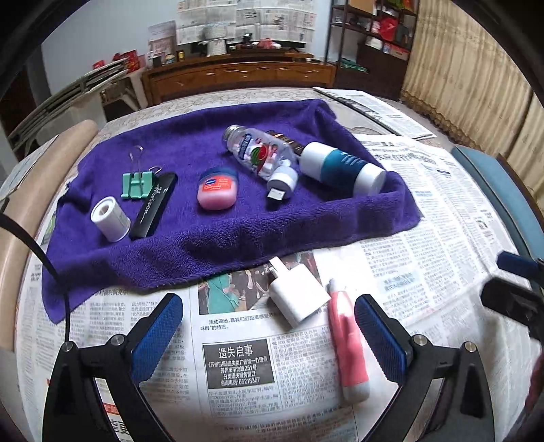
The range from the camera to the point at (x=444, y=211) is 19.5 centimetres.
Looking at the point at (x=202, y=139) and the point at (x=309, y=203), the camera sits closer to the point at (x=309, y=203).
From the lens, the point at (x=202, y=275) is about 13.7 centimetres away.
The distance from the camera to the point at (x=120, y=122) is 33.8 centimetres.
